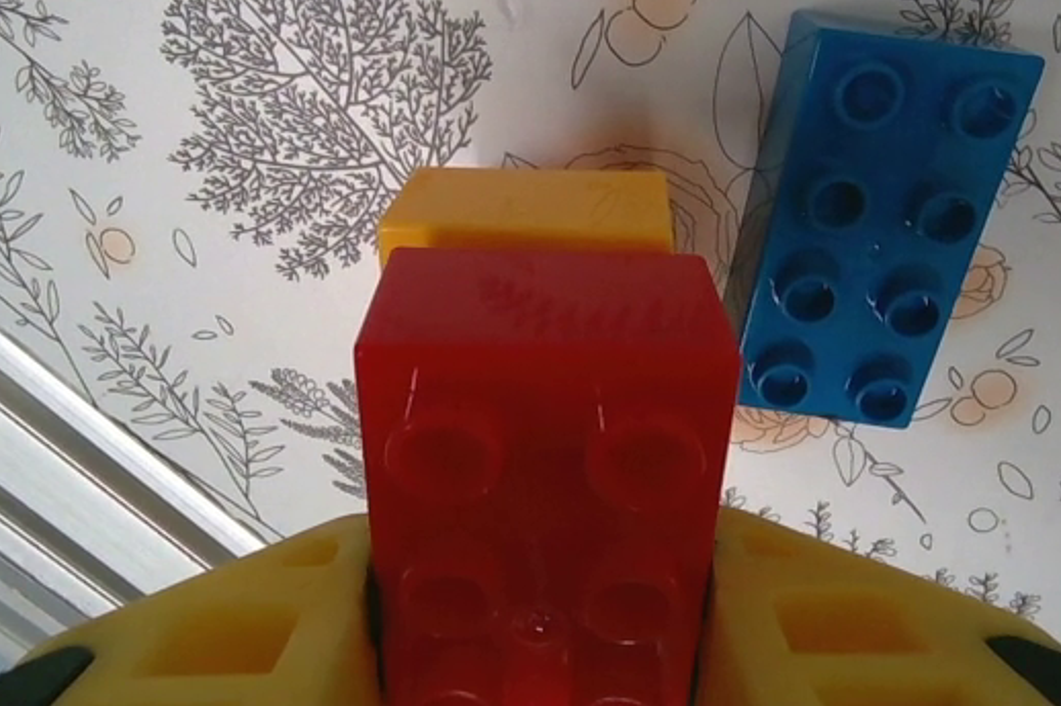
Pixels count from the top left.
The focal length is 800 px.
The blue oblong brick at pixel (887, 236) — how wide is it in reality in mm? A rough figure will do. Say it as you would aloud.
=> thirty-four millimetres
So how far away from us is the orange brick at pixel (523, 211) in this picture in mm? A rough figure will do. Say it as you would aloud.
=> ninety-seven millimetres
Please estimate the real-world length of the blue oblong brick at pixel (887, 236), taking its longest visible dimension. (Unit: mm) A rough figure will do. Say it as you would aloud.
=> sixty-two millimetres
What is the true 3D distance from the blue oblong brick at pixel (887, 236) to the orange brick at pixel (523, 211) in mm? A rough figure will do. Say it as you would aloud.
=> fifty-nine millimetres
Depth-wise, which is further back, the red brick at pixel (539, 412) or the blue oblong brick at pixel (887, 236)?
=> the blue oblong brick
